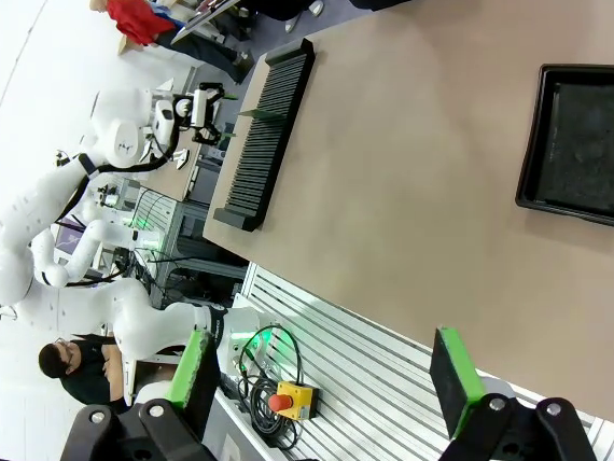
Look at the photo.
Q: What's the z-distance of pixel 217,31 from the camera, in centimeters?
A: About 380.8 cm.
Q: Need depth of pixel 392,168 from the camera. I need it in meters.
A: The camera is 0.606 m from pixel 392,168.
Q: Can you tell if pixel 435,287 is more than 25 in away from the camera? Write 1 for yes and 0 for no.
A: 0
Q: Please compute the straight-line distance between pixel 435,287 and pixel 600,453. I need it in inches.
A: Somewhere around 13.8 in.
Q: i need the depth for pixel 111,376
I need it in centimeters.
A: About 217.9 cm.
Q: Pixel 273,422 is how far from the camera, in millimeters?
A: The camera is 900 mm from pixel 273,422.
